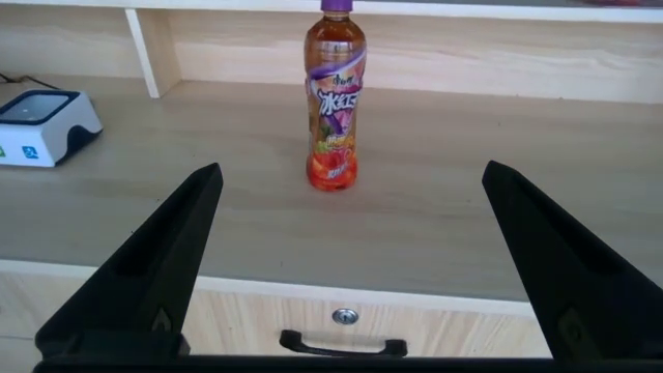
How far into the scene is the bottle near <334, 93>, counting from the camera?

About 33.3 centimeters.

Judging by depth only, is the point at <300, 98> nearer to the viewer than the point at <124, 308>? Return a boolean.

False

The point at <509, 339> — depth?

About 30.5 centimeters.

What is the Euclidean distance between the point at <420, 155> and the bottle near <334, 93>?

About 18.5 centimeters.

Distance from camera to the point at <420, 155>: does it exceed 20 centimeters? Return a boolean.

True

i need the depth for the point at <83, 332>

About 6.4 centimeters.

